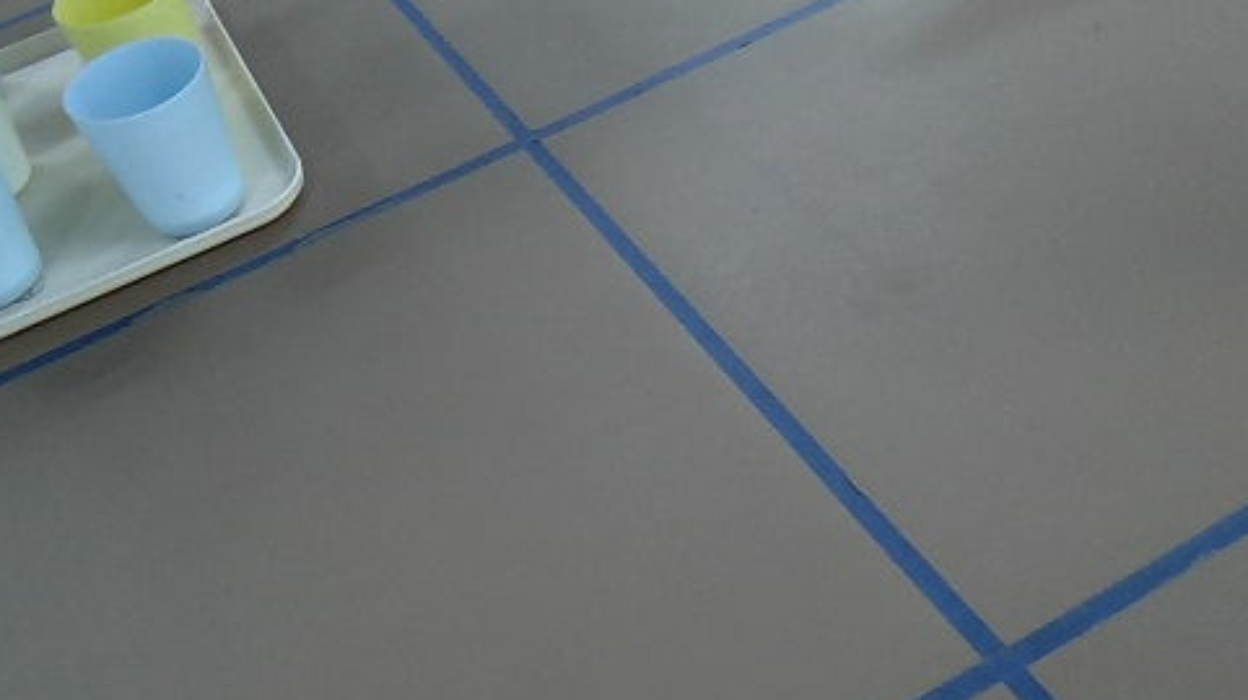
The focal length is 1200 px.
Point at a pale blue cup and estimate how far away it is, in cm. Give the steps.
Pixel: (146, 105)
Edge pixels: (122, 45), (185, 235)
Size in the image = √((185 - 122)² + (235 - 45)²) = 200 px
Physical size ≈ 10.3 cm
Depth = focal length · physical size / size in the image = 1200 · 10.3 / 200 = 61.8 cm
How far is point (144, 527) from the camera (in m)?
0.541
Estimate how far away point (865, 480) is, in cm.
48.0
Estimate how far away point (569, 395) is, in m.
0.542
